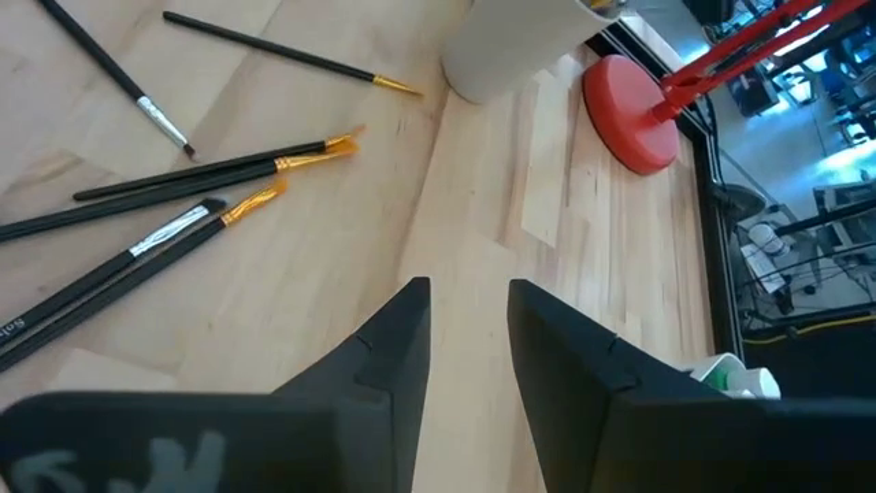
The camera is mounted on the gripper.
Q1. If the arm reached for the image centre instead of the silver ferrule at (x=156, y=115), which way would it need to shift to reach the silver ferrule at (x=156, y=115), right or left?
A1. left

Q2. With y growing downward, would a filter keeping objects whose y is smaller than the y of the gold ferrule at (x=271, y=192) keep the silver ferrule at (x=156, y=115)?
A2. yes

